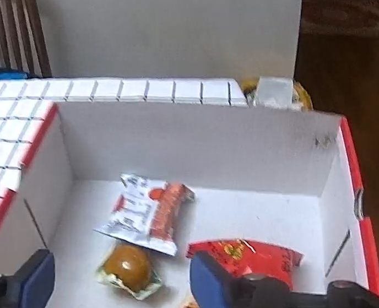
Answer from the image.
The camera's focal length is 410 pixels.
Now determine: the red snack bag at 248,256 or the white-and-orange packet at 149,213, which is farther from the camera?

It would be the white-and-orange packet.

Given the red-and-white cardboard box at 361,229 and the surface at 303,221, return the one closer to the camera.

It's the red-and-white cardboard box at 361,229.

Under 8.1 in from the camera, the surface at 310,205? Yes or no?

no

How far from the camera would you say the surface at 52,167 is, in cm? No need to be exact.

37 cm from the camera.

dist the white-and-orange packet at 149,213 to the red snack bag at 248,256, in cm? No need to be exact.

Around 11 cm.

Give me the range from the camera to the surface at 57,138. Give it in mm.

Roughly 381 mm.

